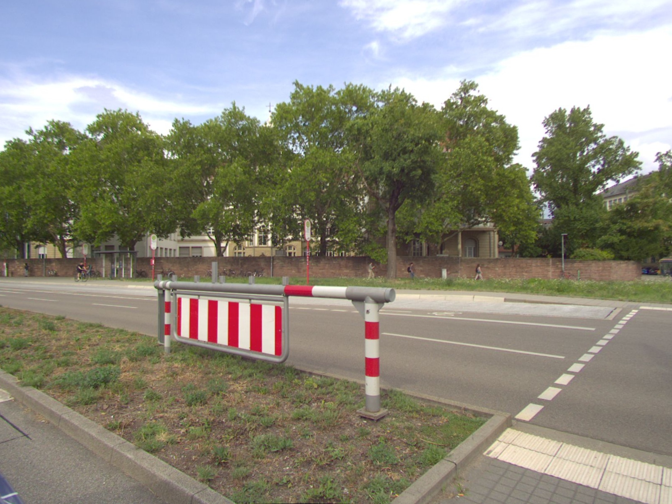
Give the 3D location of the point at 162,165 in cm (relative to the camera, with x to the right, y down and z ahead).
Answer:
(-1981, -957, 4644)

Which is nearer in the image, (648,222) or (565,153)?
(648,222)

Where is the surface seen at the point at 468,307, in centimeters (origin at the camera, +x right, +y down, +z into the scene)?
(389, 158, 1263)

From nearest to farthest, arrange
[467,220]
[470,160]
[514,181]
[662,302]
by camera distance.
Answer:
1. [662,302]
2. [470,160]
3. [514,181]
4. [467,220]

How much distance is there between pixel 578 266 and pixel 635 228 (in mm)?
11567

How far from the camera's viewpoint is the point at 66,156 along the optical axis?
138 ft

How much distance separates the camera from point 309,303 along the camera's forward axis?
606 inches

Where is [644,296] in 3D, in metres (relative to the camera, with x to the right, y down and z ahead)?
(11.05, 1.56, 15.86)

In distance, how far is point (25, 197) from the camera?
4063cm

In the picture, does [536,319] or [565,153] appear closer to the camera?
[536,319]

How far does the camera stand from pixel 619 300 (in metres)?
14.3

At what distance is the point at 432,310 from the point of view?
39.9 feet

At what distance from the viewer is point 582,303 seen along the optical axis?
42.4 ft

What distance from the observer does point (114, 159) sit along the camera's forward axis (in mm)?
42633

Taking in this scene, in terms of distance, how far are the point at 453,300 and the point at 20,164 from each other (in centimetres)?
4795

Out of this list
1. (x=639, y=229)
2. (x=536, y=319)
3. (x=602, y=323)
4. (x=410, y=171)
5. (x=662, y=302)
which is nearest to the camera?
(x=602, y=323)

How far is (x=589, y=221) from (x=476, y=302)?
50.0 meters

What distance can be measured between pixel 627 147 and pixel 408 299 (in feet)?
170

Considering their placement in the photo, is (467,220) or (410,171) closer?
(410,171)

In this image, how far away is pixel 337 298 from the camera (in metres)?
17.3

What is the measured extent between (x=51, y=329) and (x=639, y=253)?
57776 mm

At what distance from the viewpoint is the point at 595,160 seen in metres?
53.7

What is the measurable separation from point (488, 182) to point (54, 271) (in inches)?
1923
